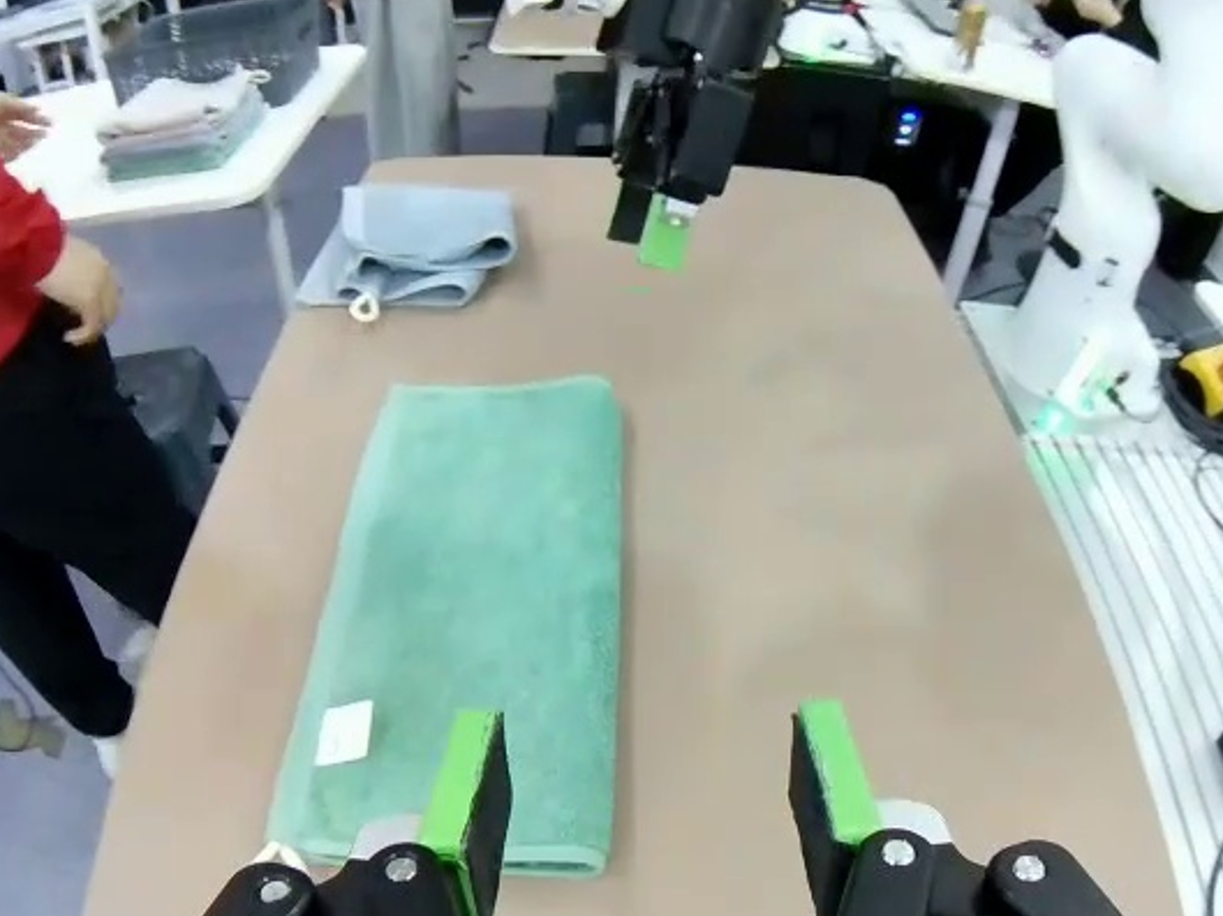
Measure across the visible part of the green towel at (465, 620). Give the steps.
Real size: about 17.6 cm
Edge pixels: (323, 613), (619, 628)
Apparent size = sqrt((619 - 323)^2 + (628 - 613)^2) = 296 px
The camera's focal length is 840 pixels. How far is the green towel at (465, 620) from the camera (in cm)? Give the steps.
Depth = focal length * real size / apparent size = 840 * 17.6 / 296 = 49.9 cm
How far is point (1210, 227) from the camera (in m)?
2.558
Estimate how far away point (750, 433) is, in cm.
60.1
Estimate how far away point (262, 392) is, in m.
0.602
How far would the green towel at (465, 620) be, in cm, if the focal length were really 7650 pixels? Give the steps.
Depth = focal length * real size / apparent size = 7650 * 17.6 / 296 = 454.9 cm
